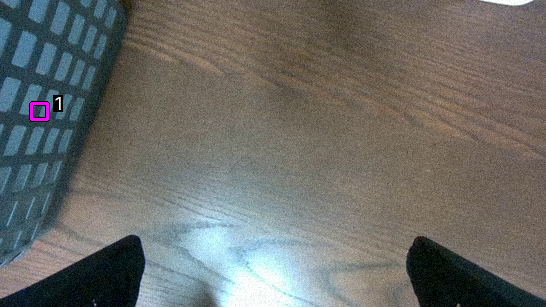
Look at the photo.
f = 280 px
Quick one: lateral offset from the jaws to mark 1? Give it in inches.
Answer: Left by 8.2 inches
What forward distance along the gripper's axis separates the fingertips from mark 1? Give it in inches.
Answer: 6.4 inches
